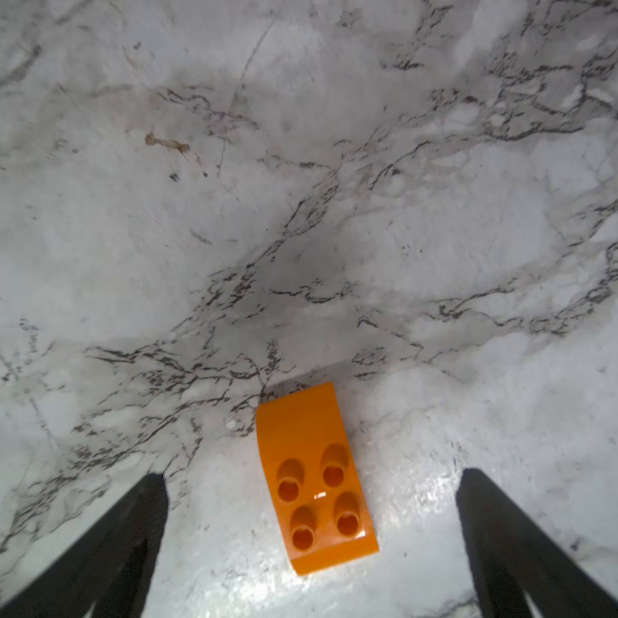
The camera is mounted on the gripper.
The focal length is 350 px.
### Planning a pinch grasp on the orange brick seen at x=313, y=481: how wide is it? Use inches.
Close to 1.2 inches.

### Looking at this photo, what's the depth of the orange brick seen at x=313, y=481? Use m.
That's 0.121 metres.

